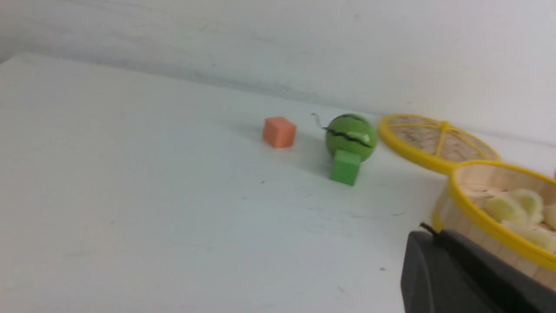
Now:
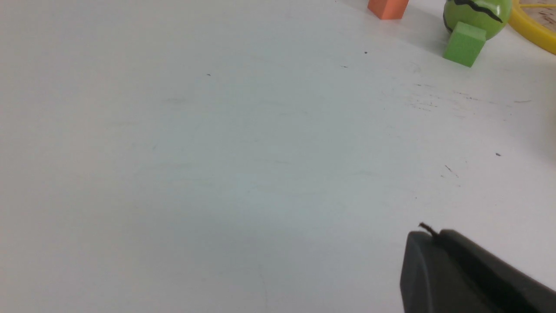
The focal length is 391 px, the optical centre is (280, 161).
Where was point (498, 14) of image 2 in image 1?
[367, 140]
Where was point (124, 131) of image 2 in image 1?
[20, 299]
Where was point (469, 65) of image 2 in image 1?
[351, 184]
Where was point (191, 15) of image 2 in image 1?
[96, 161]
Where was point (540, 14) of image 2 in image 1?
[404, 132]
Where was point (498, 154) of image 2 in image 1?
[382, 268]
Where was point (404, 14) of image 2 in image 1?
[294, 141]
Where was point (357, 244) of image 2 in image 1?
out of view
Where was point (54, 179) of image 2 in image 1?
out of view
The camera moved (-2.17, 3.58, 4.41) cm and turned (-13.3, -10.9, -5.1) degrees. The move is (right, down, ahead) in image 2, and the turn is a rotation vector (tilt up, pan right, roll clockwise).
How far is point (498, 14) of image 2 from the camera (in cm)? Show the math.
Same point in image 1: (367, 140)
Lens distortion: small
With the camera's turn undone = (367, 140) rotated by (13.3, 10.9, 5.1) degrees = (461, 54)
Parallax in y = 54 - 14 = 40 px
Pixels from centre = 54 - 161 = -107 px
Depth = (focal length * move down - pixels from centre * move ahead) / parallax = (391 * 3.58 - (-107) * 4.41) / 40 = (1399.78 - (-471.87)) / 40 = 1871.65 / 40 = 46.8 cm
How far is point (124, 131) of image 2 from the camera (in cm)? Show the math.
Same point in image 1: (20, 299)
Lens distortion: small
With the camera's turn undone = (20, 299) rotated by (13.3, 10.9, 5.1) degrees = (119, 178)
Parallax in y = 178 - 131 = 47 px
Pixels from centre = 178 - 161 = 17 px
Depth = (focal length * move down - pixels from centre * move ahead) / parallax = (391 * 3.58 - 17 * 4.41) / 47 = (1399.78 - 74.97) / 47 = 1324.81 / 47 = 28.2 cm
